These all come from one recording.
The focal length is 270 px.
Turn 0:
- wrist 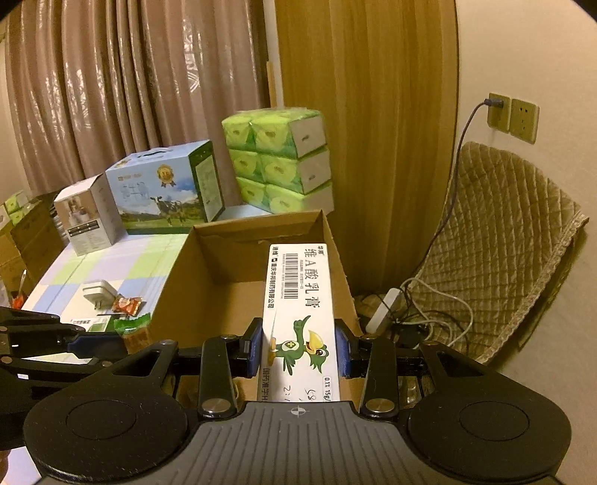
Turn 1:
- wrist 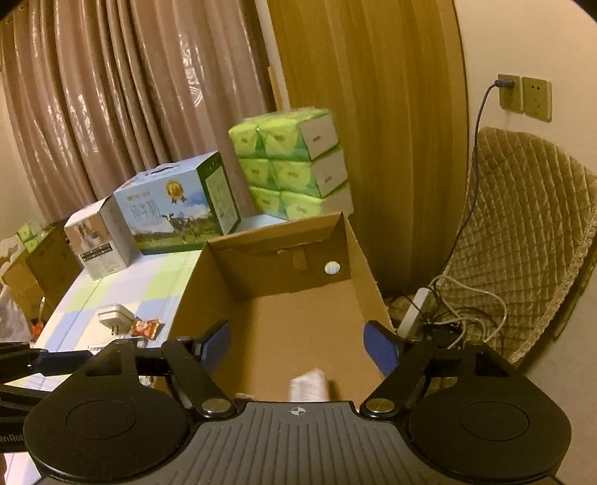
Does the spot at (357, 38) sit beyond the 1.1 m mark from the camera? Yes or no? No.
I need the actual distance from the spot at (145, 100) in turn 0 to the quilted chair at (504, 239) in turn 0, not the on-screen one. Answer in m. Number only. 1.630
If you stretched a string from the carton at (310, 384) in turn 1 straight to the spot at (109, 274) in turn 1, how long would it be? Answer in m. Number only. 0.645
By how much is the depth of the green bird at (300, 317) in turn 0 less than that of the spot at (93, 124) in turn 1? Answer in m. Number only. 1.023
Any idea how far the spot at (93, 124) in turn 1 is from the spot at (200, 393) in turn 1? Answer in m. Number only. 1.788
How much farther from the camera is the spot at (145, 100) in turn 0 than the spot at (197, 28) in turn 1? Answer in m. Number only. 0.162
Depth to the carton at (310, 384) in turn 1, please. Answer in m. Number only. 0.302
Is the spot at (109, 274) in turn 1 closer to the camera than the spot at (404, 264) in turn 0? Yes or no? Yes.
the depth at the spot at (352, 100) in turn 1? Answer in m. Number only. 0.584
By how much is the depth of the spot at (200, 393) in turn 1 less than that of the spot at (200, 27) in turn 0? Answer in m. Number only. 0.923
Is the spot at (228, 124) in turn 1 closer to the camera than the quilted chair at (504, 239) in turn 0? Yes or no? No.
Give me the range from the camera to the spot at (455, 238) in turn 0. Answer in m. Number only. 0.682
